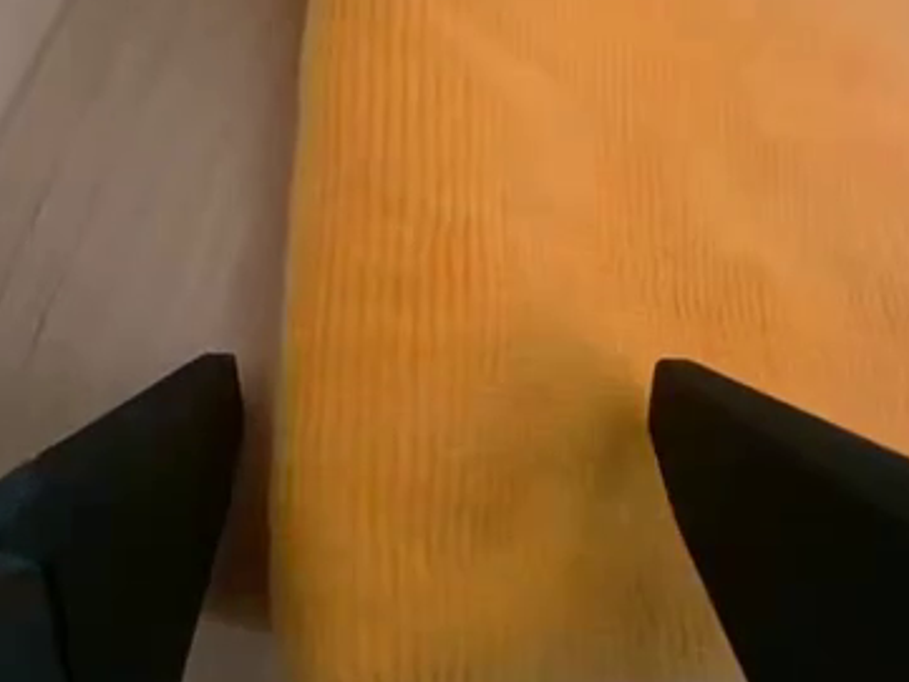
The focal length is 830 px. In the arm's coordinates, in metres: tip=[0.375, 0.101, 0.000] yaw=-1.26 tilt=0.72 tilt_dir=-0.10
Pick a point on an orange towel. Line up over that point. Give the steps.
Orange towel: pixel (681, 49)
Spot straight below the gripper: (434, 411)
Error right in the image ≈ 0.045 m
Error up in the image ≈ 0.062 m
Image right, in the arm's axes = (cos(yaw), sin(yaw)) = (cos(-1.26), sin(-1.26)) = (0.306, -0.952)
Image up, in the arm's axes = (-sin(yaw), cos(yaw)) = (0.952, 0.306)
Move = error right · image right + error up · image up = 0.045 · (0.306, -0.952) + 0.062 · (0.952, 0.306) = (0.073, -0.024) m
New position = tip + move = (0.375, 0.101) + (0.073, -0.024) = (0.448, 0.077) m
Distance to move = √(0.073² + (-0.024)²) = 0.077 m
Lined up to begin with (within 0.02 m)? 0.077 ≥ 0.02, so no
